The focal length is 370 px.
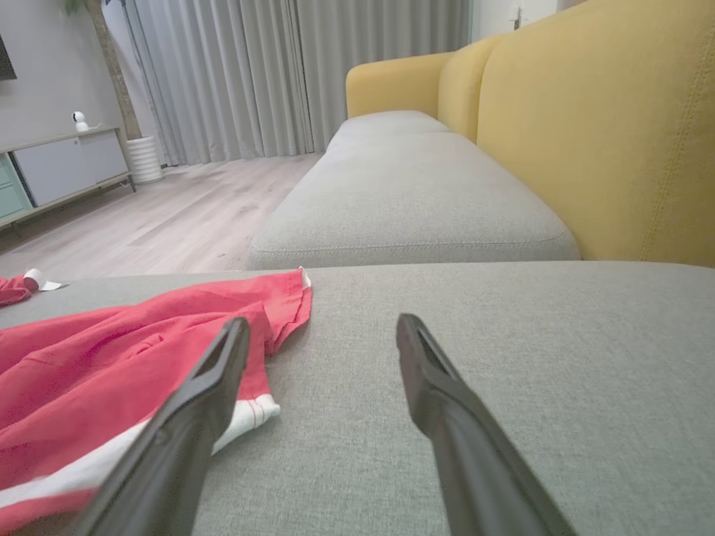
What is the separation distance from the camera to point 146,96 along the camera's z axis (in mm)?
3508

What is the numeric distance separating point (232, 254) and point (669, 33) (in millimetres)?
1348

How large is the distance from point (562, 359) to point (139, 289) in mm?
437

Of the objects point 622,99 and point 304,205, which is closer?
point 622,99

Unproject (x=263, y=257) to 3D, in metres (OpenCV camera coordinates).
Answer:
(-0.161, -0.017, 0.619)

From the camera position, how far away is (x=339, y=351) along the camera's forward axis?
27.8 centimetres

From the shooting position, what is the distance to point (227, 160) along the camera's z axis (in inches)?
148.23

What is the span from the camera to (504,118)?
114.2cm

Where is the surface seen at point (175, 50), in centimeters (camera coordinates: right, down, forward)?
(-169.7, -203.8, 338.7)

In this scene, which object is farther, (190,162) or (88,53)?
(190,162)

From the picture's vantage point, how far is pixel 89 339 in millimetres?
236

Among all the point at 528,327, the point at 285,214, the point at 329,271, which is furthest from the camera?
the point at 285,214

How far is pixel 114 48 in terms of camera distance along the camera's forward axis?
293.8cm

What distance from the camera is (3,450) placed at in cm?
17.0

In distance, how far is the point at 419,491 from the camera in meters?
0.181

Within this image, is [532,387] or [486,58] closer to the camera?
[532,387]

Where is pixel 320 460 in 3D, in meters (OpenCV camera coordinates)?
(-0.020, 0.108, 0.197)

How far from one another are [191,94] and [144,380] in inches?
159.31

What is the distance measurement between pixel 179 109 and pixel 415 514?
166.82 inches

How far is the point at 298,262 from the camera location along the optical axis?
60.4 cm

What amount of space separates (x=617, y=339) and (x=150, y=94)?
4.331m

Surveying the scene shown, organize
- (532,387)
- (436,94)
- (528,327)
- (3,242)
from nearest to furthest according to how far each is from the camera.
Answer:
(532,387)
(528,327)
(3,242)
(436,94)

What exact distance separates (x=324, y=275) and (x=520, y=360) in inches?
8.77
